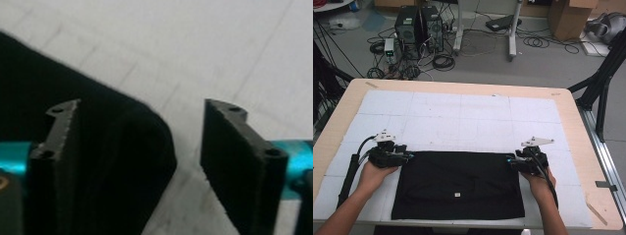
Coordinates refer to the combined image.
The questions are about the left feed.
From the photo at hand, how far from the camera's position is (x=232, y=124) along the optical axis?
82 mm

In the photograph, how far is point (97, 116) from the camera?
0.11 meters

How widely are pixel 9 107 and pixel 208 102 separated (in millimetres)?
71

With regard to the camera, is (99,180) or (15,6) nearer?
(99,180)

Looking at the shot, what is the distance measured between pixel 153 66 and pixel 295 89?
5.5 cm

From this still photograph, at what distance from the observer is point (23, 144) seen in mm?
77

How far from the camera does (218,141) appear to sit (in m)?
0.09

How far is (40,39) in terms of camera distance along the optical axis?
137 millimetres

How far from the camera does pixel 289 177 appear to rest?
3.05 inches

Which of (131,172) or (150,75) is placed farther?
(150,75)

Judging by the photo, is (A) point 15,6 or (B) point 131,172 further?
(A) point 15,6

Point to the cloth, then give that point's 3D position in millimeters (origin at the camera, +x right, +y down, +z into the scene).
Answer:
(151,150), at (-2, 10, 96)

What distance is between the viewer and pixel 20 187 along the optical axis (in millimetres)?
64

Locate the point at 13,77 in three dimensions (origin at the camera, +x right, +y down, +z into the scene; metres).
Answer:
(-0.056, -0.016, 0.121)

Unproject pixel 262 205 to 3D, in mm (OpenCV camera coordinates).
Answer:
(22, 19, 73)

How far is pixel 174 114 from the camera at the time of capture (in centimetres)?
12.5

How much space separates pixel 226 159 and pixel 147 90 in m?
0.05

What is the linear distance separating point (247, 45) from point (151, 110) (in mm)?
53
